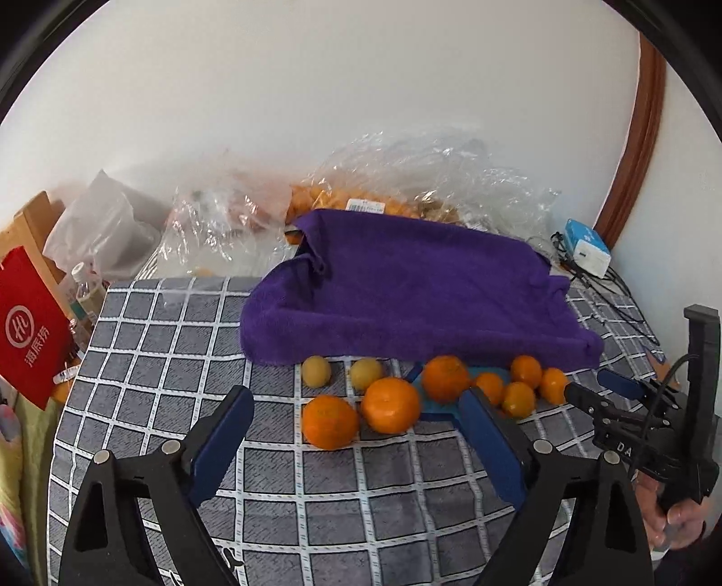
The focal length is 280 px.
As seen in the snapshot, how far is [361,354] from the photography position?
0.238m

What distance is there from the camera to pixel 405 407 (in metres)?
0.181

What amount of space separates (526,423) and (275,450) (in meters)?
0.214

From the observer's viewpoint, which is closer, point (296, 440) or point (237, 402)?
point (237, 402)

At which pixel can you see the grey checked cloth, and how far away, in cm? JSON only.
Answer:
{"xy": [181, 343], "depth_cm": 22.8}

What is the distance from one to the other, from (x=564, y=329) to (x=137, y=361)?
0.467m

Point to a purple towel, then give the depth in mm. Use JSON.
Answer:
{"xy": [406, 289], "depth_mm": 308}

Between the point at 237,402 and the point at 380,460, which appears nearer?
the point at 237,402

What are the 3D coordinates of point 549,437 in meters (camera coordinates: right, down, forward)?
(0.175, 0.115, 0.191)

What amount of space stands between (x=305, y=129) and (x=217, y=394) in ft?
1.383

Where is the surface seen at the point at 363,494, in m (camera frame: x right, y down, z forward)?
(0.003, 0.123, 0.158)

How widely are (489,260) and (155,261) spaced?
49.1cm

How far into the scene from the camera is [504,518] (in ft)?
0.467

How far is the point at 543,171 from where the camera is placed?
1.426 ft

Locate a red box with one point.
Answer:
[27, 329]

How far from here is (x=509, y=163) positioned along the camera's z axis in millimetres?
432

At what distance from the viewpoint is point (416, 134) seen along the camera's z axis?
0.394 meters

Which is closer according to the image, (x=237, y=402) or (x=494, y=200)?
(x=237, y=402)

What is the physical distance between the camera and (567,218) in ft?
1.670

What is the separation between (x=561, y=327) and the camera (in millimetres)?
272
